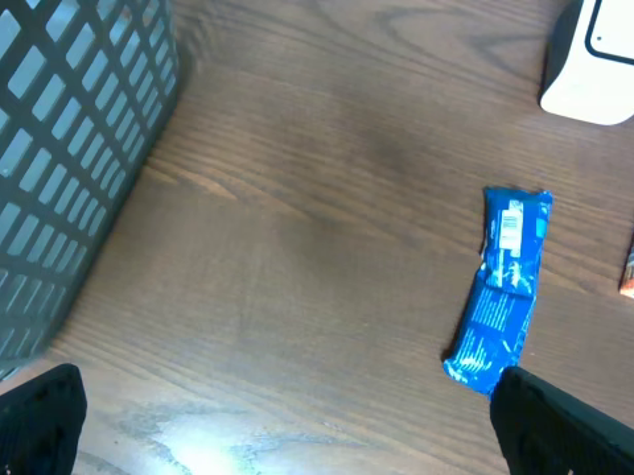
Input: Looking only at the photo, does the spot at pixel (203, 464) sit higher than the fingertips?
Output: No.
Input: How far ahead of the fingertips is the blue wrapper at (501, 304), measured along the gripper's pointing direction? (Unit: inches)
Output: About 9.4 in.
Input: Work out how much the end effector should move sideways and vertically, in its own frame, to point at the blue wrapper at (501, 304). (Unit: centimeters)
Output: Right 18.8 cm; down 14.3 cm.
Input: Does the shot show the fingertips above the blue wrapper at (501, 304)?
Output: No.
